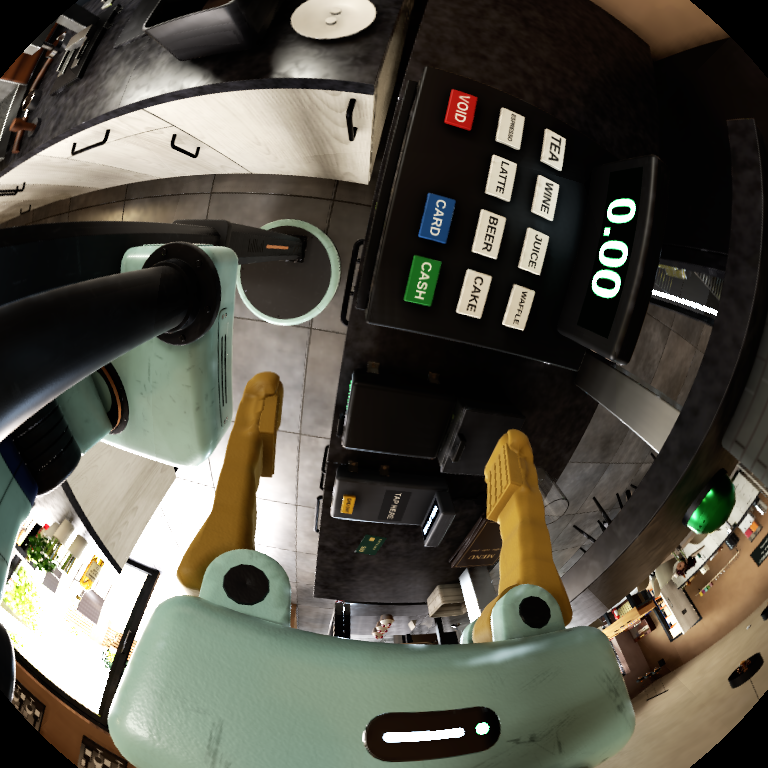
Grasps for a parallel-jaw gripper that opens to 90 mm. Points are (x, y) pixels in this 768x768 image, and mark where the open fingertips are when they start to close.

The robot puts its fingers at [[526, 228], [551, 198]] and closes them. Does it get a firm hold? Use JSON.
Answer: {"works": false, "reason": "finger_hits_object"}

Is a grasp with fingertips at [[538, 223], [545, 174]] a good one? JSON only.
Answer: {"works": true}

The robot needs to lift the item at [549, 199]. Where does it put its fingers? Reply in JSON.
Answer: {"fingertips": [[524, 190], [559, 206]]}

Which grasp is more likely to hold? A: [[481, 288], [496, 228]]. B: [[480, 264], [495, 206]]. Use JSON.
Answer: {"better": "B", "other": "finger_hits_object"}

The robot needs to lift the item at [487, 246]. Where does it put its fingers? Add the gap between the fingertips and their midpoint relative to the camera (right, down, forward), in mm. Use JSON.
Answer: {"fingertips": [[465, 227], [506, 242]], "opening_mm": 52, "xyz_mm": [112, -163, 282]}

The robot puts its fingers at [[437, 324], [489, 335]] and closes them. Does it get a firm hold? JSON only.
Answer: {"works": false, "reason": "misses"}

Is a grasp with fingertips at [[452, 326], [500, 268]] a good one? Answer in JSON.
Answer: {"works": true}

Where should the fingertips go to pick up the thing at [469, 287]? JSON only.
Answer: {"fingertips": [[450, 287], [492, 298]]}

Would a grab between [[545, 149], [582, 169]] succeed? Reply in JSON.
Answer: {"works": false, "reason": "finger_hits_object"}

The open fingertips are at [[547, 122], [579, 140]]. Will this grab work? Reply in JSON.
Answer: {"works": false, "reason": "misses"}

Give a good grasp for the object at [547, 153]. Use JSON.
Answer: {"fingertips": [[533, 142], [567, 160]]}

